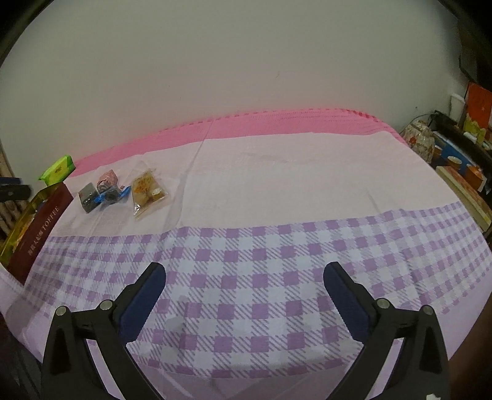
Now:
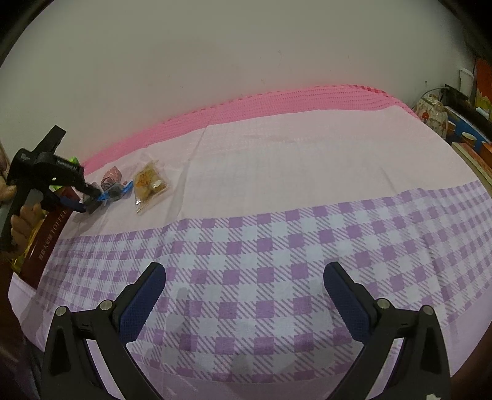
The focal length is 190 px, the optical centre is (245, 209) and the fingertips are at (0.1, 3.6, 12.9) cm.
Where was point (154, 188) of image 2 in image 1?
[153, 195]
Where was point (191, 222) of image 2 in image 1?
[190, 230]
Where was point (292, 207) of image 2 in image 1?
[285, 222]
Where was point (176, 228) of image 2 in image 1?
[175, 235]
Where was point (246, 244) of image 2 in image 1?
[243, 253]
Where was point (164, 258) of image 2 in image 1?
[164, 263]
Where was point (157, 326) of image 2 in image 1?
[156, 327]
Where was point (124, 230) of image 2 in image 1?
[120, 233]
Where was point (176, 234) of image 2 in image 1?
[176, 240]
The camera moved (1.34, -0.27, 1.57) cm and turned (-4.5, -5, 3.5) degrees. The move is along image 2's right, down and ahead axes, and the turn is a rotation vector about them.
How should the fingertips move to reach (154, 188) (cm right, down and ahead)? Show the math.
In image 1: (153, 195)
Lens distortion: small
With the camera's turn undone = (153, 195) rotated by (4.5, 5, -3.5) degrees = (171, 186)
Disparity in x = 171 - 154 = 17 px
Pixels from centre = 171 - 245 = -74 px
Depth = (focal length * move right - pixels from centre * move ahead) / disparity = (190 * 1.34 - (-74) * 1.57) / 17 = (254.6 - (-116.18)) / 17 = 370.78 / 17 = 21.8 cm
Right of the camera ≈ -11.4 cm
Down from the camera ≈ -2.6 cm
Offset = (right, down, depth) - fingertips = (-11.4, -2.6, 21.8) - (0.1, 3.6, 12.9) = (-11.5, -6.2, 8.9) cm
Between the fingers? no
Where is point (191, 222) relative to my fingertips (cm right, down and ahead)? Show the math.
In image 1: (190, 230)
Lens distortion: small
With the camera's turn undone = (190, 230) rotated by (4.5, 5, -3.5) degrees = (209, 217)
Disparity in x = 209 - 191 = 18 px
Pixels from centre = 209 - 245 = -36 px
Depth = (focal length * move right - pixels from centre * move ahead) / disparity = (190 * 1.34 - (-36) * 1.57) / 18 = (254.6 - (-56.52)) / 18 = 311.12 / 18 = 17.3 cm
Right of the camera ≈ -5.1 cm
Down from the camera ≈ 1.3 cm
Offset = (right, down, depth) - fingertips = (-5.1, 1.3, 17.3) - (0.1, 3.6, 12.9) = (-5.2, -2.3, 4.4) cm
Between the fingers? no
